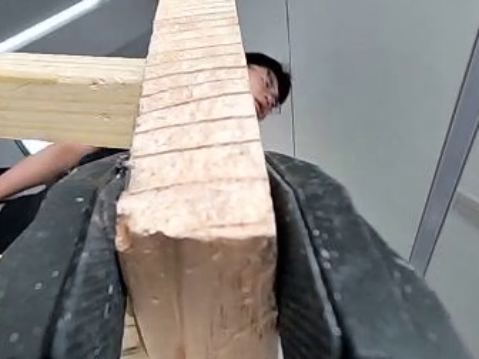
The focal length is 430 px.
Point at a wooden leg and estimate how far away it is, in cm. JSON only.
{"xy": [196, 242], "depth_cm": 6.9}
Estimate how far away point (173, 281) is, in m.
0.074
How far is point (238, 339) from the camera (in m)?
0.082
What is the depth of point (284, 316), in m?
0.075
